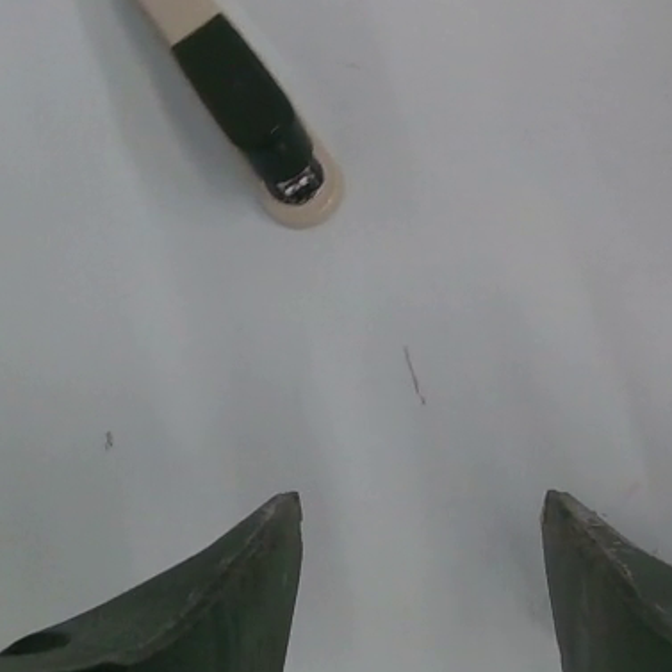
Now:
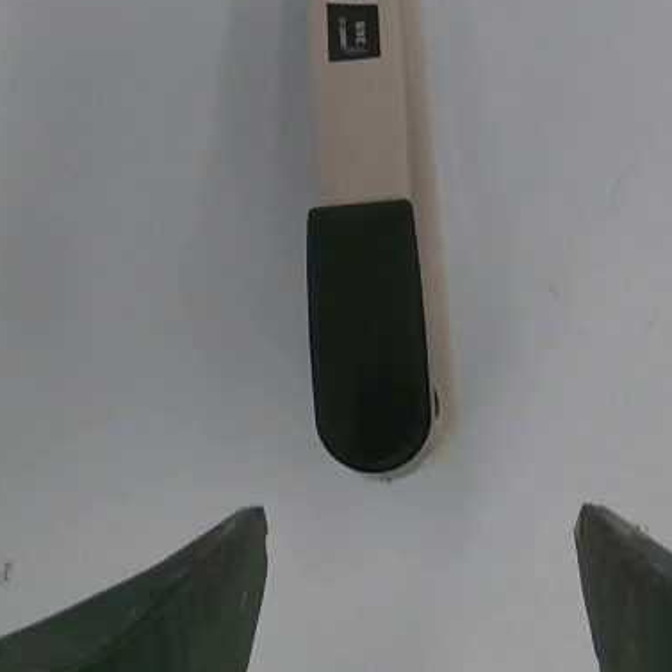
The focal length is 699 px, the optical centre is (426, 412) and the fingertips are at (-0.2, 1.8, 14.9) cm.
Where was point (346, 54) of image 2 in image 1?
out of view
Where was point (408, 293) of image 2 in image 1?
[253, 62]
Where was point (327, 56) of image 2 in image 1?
out of view
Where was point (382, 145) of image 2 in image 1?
[193, 0]
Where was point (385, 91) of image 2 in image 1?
out of view
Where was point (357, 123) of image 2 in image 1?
out of view
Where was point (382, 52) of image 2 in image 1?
out of view
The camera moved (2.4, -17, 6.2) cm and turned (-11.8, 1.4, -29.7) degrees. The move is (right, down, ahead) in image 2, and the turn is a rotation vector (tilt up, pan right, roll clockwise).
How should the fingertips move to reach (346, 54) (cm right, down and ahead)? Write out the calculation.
In image 1: out of view, so can't triangulate
Depth ~ 15.9 cm
Right of the camera = (x - centre x) * depth / focal length = (346 - 426) * 15.9 / 699 = -1.8 cm
Down from the camera = (y - centre y) * depth / focal length = (54 - 412) * 15.9 / 699 = -8.1 cm
Offset = (right, down, depth) - fingertips = (-1.8, -8.1, 15.9) - (-0.2, 1.8, 14.9) = (-1.6, -9.9, 1.0) cm
Is that point where the fingertips would close? no
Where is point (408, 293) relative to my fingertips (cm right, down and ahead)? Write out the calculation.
In image 1: (253, 62)
Lens distortion: small
With the camera's turn undone = (253, 62) rotated by (11.8, -1.4, 29.7) degrees = (475, -192)
Shift in y = -192 - 293 = -485 px
Pixels from centre = -192 - 412 = -604 px
Depth = (focal length * move down - pixels from centre * move ahead) / shift = (699 * (-17) - (-604) * 6.2) / (-485) = (-11883 - (-3744.8)) / (-485) = -8138.2 / (-485) = 16.8 cm
Right of the camera = (x - centre x) * depth / focal length = (408 - 426) * 16.8 / 699 = -0.4 cm
Down from the camera = (y - centre y) * depth / focal length = (293 - 412) * 16.8 / 699 = -2.9 cm
Offset = (right, down, depth) - fingertips = (-0.4, -2.9, 16.8) - (-0.2, 1.8, 14.9) = (-0.2, -4.7, 1.9) cm
Is that point where the fingertips would close? no
